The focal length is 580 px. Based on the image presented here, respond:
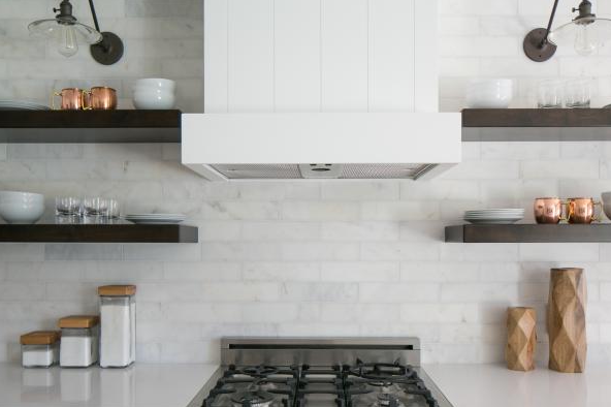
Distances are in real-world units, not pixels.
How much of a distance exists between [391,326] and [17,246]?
167 cm

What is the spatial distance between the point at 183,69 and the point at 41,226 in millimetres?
880

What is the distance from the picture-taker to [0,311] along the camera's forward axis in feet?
8.46

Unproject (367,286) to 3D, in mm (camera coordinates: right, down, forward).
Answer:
(270, 358, 2500)

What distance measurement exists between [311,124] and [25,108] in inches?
45.3

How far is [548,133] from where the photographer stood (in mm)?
2307

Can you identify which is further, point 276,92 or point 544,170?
point 544,170

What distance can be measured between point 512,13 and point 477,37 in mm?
181

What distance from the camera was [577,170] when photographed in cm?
247

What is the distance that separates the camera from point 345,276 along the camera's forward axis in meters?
2.50

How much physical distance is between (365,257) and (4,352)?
163 cm

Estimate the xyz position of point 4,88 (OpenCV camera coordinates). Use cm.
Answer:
(-133, -51, 260)

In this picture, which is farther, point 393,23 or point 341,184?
point 341,184

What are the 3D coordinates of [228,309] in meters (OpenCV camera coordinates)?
(-0.33, 0.46, 2.53)

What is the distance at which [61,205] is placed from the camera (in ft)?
7.78

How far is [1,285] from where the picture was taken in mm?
2583

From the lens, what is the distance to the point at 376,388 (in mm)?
2135

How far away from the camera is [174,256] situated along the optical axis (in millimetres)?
2546

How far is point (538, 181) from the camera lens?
8.13 feet

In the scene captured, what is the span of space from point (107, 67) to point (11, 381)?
4.40ft

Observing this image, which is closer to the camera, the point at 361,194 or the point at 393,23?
the point at 393,23
